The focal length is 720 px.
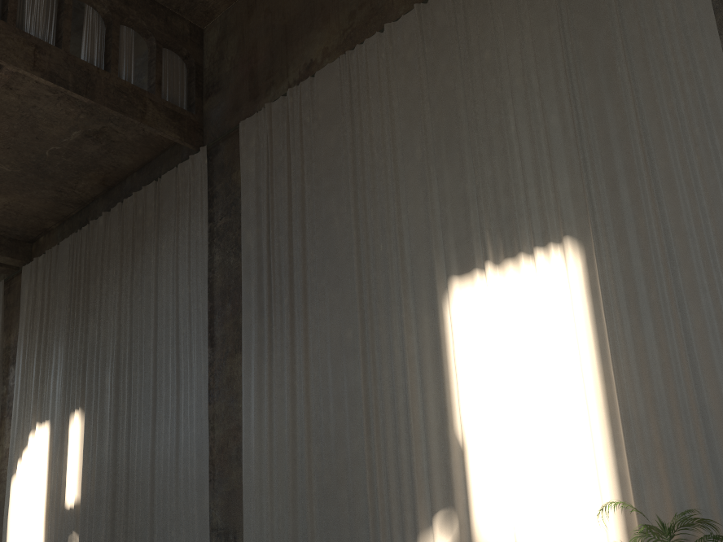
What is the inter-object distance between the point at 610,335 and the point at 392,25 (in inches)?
238

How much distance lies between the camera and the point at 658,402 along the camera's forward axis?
694 cm

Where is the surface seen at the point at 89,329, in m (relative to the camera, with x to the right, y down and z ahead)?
(-5.79, 1.25, 15.33)

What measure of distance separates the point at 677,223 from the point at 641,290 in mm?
757

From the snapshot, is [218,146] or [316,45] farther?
[218,146]

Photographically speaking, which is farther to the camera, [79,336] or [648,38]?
[79,336]

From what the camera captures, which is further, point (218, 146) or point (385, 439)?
point (218, 146)

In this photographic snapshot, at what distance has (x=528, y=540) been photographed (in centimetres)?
750

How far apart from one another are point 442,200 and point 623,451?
400cm

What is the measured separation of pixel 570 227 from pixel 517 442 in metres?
2.51

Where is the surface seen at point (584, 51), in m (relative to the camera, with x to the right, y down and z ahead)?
(2.61, -2.54, 8.67)

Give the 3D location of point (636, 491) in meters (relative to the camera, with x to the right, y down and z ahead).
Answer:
(2.71, 2.16, 6.80)

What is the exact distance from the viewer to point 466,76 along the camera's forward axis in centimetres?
978

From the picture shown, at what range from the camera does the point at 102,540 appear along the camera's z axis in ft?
43.1

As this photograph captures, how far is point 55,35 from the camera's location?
12813 mm

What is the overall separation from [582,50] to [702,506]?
5301 millimetres

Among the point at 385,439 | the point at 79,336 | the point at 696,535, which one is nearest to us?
the point at 696,535

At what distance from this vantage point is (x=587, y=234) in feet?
26.3

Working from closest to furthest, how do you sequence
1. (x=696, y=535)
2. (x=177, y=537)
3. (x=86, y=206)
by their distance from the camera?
(x=696, y=535)
(x=177, y=537)
(x=86, y=206)

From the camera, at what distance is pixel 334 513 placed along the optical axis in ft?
31.1

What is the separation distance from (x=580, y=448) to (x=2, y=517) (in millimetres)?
14801

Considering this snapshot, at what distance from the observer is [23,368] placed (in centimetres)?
1720

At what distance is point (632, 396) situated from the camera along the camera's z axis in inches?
282
